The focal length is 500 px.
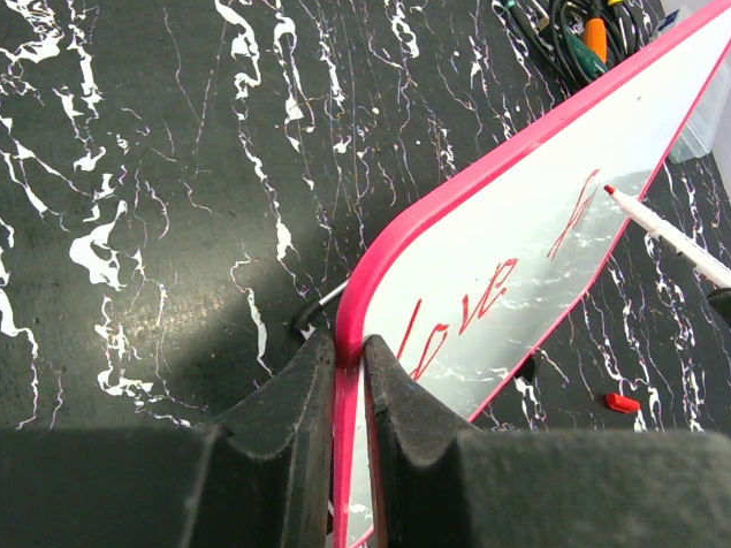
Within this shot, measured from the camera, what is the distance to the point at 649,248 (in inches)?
24.04

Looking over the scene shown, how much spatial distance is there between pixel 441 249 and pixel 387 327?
0.028 metres

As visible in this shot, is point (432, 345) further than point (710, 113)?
No

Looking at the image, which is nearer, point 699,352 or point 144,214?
point 144,214

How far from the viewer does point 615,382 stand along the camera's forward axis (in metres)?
0.525

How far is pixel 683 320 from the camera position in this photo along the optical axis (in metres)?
0.616

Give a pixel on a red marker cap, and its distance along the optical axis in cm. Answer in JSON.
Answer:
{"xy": [621, 402], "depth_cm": 50.9}

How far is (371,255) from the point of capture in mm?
125

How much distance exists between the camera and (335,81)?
424mm

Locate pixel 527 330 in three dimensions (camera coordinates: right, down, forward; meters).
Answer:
(0.110, 0.039, 0.338)

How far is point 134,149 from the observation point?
32.7 centimetres

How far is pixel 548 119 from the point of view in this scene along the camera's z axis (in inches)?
6.36

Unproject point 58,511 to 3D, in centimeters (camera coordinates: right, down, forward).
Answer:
(-1.9, 1.4, 2.9)

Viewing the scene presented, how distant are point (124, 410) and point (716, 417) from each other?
66.2 centimetres

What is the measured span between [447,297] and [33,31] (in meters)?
0.321

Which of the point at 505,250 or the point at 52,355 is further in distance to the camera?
the point at 52,355

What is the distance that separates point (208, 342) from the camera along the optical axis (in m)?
0.325

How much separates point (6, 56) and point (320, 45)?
230mm
